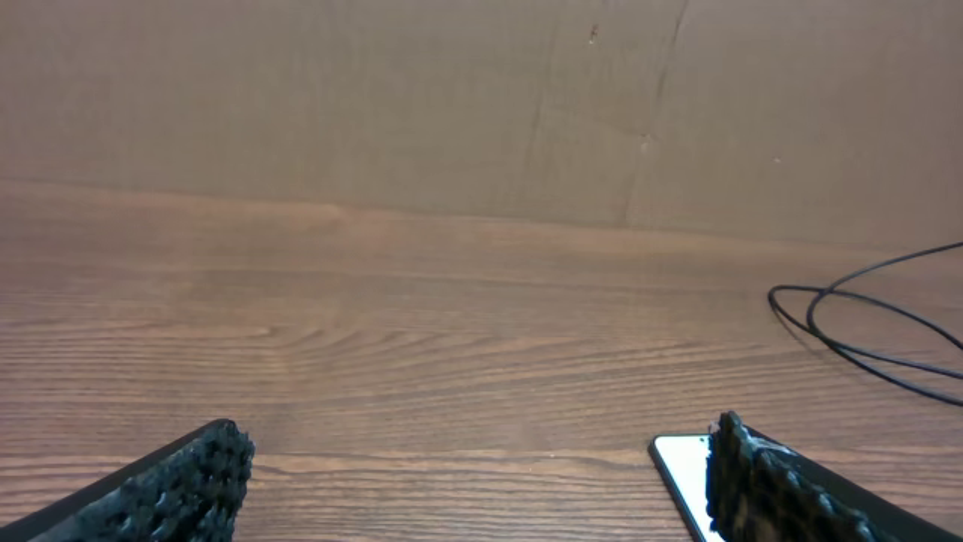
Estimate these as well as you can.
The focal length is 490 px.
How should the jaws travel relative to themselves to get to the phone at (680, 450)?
right by 13.1 cm; down by 17.6 cm; forward by 16.6 cm
